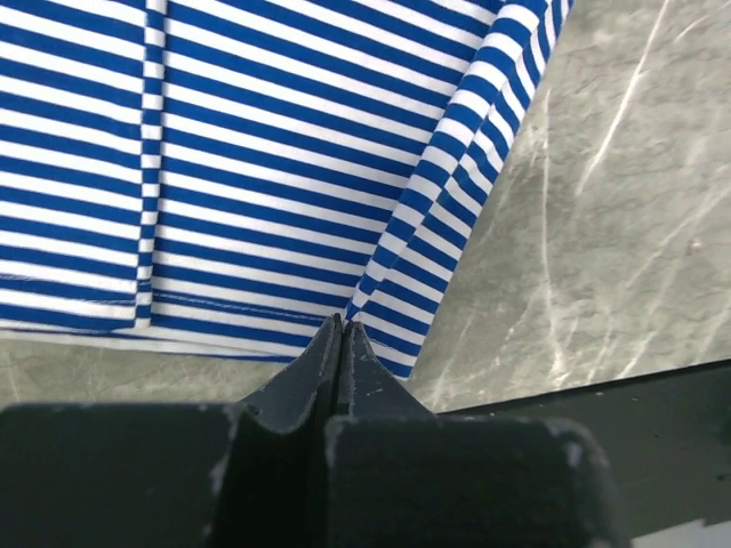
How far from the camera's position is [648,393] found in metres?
0.253

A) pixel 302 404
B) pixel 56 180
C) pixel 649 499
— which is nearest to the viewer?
pixel 302 404

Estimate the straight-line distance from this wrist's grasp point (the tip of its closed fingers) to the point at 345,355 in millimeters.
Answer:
39

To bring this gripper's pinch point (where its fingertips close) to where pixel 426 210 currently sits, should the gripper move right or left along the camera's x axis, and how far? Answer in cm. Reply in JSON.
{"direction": "right", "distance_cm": 3.0}

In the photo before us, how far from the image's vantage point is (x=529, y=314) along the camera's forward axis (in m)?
0.217

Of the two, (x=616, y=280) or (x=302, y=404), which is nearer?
(x=302, y=404)

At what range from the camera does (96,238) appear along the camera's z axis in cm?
15.6

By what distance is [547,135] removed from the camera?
0.191m

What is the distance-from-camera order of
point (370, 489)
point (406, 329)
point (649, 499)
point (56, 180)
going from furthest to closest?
point (649, 499) → point (406, 329) → point (56, 180) → point (370, 489)

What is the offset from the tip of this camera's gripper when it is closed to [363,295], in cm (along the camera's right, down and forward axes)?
(0.6, -1.0, 3.3)

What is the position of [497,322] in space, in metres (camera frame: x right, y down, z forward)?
(0.064, 0.022, 0.213)

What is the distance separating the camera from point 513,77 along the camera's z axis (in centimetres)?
16.7

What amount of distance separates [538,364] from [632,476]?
11.5 centimetres

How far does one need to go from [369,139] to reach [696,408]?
0.259m

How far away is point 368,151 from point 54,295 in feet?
0.411

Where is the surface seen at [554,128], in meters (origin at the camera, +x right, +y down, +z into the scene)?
(0.082, -0.064, 0.191)

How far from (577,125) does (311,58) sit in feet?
0.388

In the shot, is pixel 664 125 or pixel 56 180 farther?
pixel 664 125

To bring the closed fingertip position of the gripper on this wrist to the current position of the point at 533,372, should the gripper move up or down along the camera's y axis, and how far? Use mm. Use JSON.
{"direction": "down", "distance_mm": 31}

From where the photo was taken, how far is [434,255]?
7.40 inches

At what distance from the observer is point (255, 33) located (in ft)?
0.487

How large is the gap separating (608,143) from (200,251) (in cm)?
18.2

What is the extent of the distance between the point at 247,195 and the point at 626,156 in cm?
17.1

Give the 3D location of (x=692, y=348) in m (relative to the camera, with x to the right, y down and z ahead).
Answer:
(0.189, 0.041, 0.254)

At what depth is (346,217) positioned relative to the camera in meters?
0.174

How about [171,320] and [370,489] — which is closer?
[370,489]

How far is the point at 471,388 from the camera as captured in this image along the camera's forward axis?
0.726 feet
